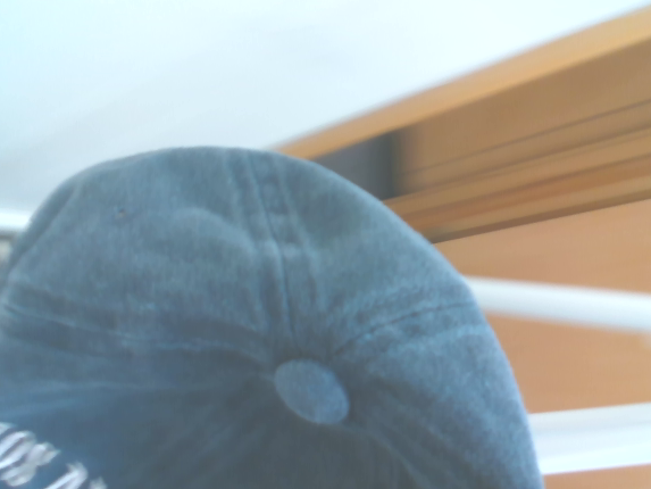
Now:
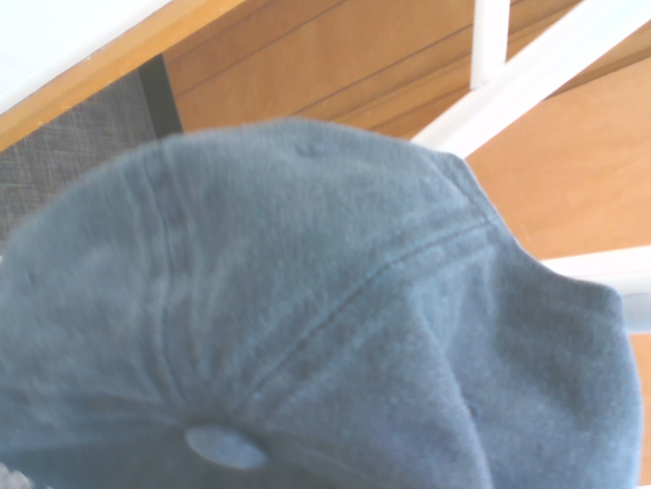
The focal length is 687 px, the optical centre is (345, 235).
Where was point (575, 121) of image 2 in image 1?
out of view
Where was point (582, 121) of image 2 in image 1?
out of view
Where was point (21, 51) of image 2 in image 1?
[417, 61]
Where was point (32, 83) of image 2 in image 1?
[406, 89]
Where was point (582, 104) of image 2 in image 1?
out of view
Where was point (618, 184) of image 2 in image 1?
out of view
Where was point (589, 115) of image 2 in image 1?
out of view
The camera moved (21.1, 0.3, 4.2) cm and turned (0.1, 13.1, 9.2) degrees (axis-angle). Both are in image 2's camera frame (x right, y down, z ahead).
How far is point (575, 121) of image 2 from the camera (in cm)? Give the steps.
Match in image 1: out of view, so can't triangulate
Depth by eye ≈ 167.0 cm
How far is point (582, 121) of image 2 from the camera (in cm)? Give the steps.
Match in image 1: out of view, so can't triangulate
Depth by eye ≈ 166.3 cm
